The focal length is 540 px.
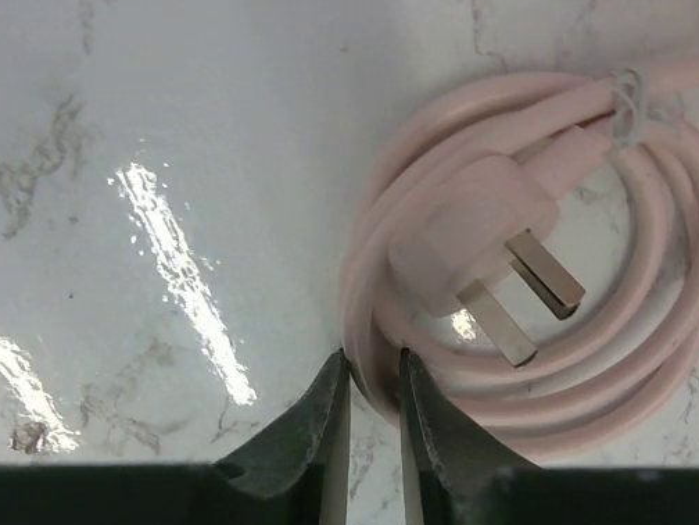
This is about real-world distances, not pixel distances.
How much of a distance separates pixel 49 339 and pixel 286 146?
0.277 feet

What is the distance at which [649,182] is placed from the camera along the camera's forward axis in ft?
0.423

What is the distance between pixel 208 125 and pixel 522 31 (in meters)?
0.076

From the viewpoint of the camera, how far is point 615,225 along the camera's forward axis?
140 millimetres

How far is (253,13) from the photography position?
0.124 metres

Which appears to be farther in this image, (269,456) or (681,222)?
(681,222)

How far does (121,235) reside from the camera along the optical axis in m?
0.141

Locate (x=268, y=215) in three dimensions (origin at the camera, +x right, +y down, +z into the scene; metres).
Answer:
(-0.020, -0.012, 0.139)

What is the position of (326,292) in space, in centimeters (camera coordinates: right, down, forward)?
(-0.6, 0.8, 14.6)

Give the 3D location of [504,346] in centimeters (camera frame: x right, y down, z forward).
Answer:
(3.5, 1.9, 12.0)

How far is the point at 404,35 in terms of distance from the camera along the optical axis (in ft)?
0.410

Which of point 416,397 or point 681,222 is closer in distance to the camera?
point 416,397

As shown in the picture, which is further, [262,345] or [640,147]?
[262,345]

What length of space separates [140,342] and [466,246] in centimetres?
9.5

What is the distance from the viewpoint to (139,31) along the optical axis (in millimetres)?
125

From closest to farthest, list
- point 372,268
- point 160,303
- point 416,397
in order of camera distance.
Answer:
point 416,397, point 372,268, point 160,303

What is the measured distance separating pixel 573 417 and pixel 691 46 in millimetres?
103

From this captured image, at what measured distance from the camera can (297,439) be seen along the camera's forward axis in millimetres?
88

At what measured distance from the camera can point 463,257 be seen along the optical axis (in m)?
0.109

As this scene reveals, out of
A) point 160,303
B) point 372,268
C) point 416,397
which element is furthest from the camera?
point 160,303

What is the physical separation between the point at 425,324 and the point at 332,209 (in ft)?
0.133

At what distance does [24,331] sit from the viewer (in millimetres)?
150
